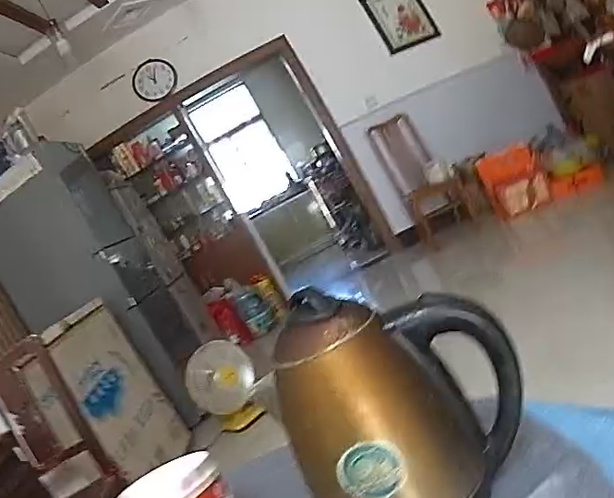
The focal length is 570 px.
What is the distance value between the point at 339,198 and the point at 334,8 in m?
1.655

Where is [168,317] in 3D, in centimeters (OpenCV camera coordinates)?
(-81.6, 39.0, 328.0)

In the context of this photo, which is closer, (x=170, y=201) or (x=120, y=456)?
(x=120, y=456)

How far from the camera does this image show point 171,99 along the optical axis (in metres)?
4.493

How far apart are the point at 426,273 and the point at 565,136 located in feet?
6.360

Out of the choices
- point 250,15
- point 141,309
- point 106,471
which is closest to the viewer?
point 106,471

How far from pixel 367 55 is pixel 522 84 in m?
1.305

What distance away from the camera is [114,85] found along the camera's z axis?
4451mm

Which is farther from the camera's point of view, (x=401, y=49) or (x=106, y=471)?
(x=401, y=49)

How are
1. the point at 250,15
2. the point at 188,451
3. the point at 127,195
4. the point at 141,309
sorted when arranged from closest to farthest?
the point at 188,451 < the point at 141,309 < the point at 127,195 < the point at 250,15

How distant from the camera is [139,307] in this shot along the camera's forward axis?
9.584ft

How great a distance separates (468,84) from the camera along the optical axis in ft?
14.782

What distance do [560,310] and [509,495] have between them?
1.949 m

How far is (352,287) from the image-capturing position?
4.217 m

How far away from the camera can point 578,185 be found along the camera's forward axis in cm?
387.4

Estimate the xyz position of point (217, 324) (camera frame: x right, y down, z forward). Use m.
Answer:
(-0.673, 0.558, 4.223)

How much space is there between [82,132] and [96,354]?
2852 millimetres

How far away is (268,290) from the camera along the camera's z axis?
450.1 centimetres

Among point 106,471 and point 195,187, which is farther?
point 195,187

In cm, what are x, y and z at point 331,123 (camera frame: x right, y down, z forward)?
(19.4, -103.6, 456.0)

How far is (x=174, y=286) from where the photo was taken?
371.4cm

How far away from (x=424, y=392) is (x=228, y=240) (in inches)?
169.28

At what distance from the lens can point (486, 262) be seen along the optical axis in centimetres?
329.2
